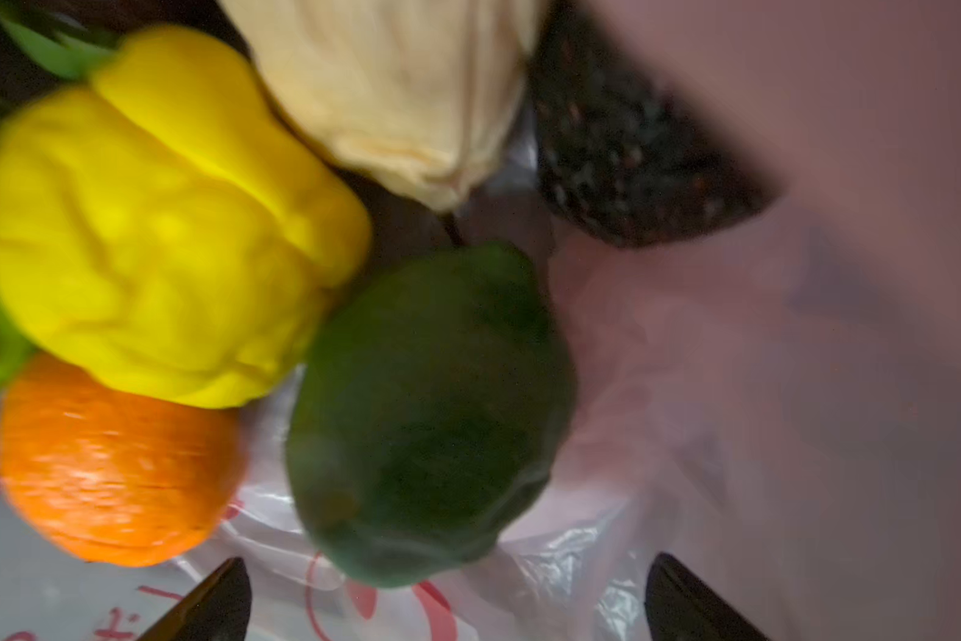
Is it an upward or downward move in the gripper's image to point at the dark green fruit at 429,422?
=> Up.
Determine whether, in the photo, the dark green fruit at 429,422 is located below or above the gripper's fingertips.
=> Above.
